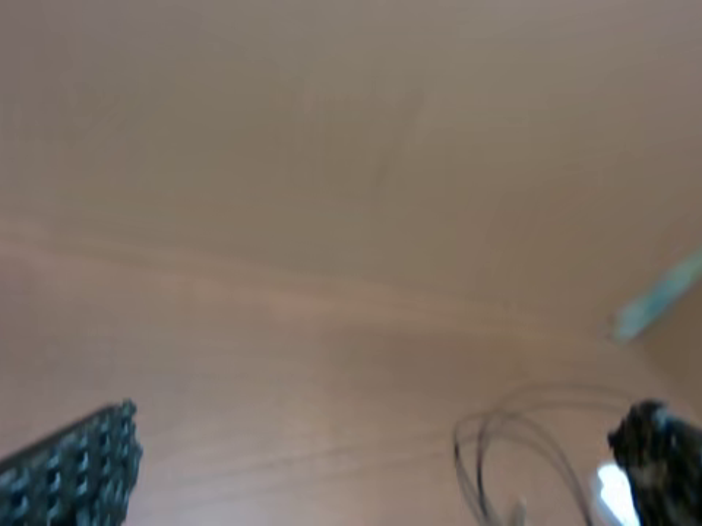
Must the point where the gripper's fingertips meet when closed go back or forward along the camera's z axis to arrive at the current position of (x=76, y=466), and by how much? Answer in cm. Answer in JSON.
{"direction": "back", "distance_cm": 2.1}

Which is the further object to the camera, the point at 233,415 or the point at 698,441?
the point at 233,415

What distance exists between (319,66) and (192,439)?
0.406m

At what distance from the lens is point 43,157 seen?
51.1cm

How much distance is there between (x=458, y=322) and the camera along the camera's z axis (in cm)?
80.6

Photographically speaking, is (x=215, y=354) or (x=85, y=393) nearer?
(x=85, y=393)

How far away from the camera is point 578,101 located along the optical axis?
61.9 cm

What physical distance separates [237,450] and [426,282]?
1.355ft

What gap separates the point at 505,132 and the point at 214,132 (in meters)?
0.370

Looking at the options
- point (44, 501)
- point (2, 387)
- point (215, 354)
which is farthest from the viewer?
point (215, 354)

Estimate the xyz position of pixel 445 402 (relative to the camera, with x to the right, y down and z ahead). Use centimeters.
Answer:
(12.9, 19.1, 64.6)

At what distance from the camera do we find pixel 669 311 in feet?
3.255

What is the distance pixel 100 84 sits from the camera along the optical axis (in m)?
0.479

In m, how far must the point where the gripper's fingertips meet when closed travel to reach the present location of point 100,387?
0.448

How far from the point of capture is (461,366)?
719 mm

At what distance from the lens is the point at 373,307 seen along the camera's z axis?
73.8cm

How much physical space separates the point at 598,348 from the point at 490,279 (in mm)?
335

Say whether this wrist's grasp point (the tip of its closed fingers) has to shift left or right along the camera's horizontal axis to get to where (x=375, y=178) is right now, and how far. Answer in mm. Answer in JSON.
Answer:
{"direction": "right", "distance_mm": 30}

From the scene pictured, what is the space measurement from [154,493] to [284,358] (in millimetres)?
213

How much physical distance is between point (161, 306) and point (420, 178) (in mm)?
366

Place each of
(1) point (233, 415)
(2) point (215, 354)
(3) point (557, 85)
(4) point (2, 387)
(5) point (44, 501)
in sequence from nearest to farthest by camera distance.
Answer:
(5) point (44, 501) → (4) point (2, 387) → (1) point (233, 415) → (2) point (215, 354) → (3) point (557, 85)

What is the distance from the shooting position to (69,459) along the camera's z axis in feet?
0.241

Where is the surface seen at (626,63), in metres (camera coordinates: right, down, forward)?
(0.356, -0.257, 0.598)

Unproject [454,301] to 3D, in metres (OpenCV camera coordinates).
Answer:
(0.180, 0.067, 0.823)

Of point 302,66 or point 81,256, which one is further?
point 81,256

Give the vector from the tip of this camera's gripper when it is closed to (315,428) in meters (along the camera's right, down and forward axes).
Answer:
(-0.041, 0.150, 0.433)

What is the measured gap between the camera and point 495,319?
0.865 metres
